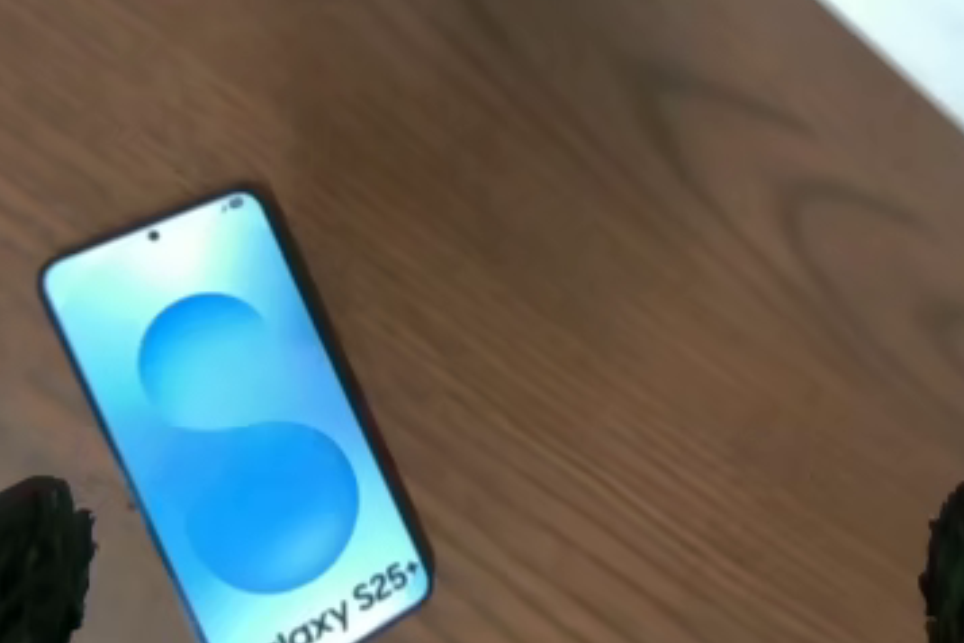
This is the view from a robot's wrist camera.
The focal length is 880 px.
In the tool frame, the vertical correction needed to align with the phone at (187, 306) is 7.9 cm down.
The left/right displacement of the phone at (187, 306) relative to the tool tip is 10.7 cm left.
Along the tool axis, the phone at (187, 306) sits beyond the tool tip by 17.5 cm.
